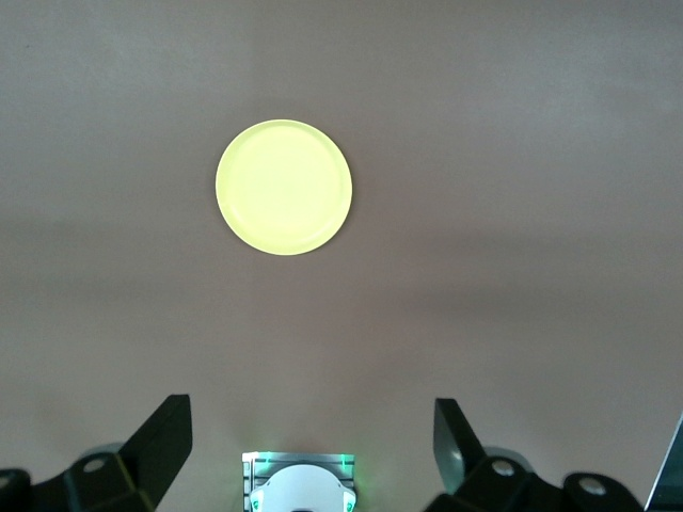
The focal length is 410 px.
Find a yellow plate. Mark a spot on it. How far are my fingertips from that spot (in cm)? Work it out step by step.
Where the fingertips would meet: at (317, 407), depth ≈ 16.4 cm
Yellow plate: at (283, 176), depth ≈ 57.1 cm
Forward = object depth − fingertip depth = 57.1 − 16.4 = 40.7 cm
Right of the fingertips ≈ -7.3 cm
Down from the fingertips ≈ -17.2 cm
Distance = √(forward² + right² + down²) = √(40.7² + (-7.3)² + (-17.2)²) = 44.8 cm
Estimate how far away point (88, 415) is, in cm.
67.4
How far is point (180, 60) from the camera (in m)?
0.525
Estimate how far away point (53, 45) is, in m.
0.514
